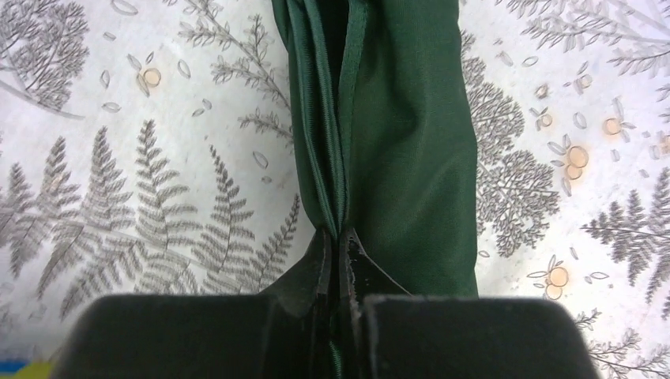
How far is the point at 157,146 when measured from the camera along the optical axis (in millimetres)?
148

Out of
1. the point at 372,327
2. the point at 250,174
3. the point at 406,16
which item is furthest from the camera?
the point at 250,174

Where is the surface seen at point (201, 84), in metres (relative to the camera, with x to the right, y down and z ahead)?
(-0.060, -0.048, 0.150)

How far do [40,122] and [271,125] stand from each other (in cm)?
9.7

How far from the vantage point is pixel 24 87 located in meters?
0.143

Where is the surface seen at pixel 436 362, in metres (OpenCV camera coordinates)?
(0.009, 0.015, 0.030)

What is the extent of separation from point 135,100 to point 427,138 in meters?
0.125

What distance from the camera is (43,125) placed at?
5.66 inches

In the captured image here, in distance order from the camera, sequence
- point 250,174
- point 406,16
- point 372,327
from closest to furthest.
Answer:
point 372,327, point 406,16, point 250,174

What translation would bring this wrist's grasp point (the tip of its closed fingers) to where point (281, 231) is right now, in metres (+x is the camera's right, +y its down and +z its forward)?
(-0.025, -0.001, 0.005)

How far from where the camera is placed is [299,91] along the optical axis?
0.470ft

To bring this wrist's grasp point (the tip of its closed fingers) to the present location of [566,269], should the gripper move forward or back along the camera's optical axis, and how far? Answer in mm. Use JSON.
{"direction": "forward", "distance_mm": 18}

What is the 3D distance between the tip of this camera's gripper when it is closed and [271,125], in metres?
0.057

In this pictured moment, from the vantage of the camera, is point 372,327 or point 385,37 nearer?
point 372,327

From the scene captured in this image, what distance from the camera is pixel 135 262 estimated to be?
14.8cm

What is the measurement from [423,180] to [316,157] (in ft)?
0.146

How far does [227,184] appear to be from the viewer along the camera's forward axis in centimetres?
15.1

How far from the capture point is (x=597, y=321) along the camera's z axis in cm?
17.0

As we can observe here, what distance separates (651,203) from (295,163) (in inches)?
7.08

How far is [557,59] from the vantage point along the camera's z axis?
0.543ft

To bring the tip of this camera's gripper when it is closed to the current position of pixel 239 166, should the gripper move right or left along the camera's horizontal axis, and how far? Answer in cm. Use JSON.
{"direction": "left", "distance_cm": 4.3}

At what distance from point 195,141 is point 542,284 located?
0.177m

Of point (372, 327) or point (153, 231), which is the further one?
point (153, 231)

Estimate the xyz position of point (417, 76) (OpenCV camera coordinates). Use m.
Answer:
(0.030, -0.044, 0.129)

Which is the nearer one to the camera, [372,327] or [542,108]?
[372,327]

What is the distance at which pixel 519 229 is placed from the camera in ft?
0.541
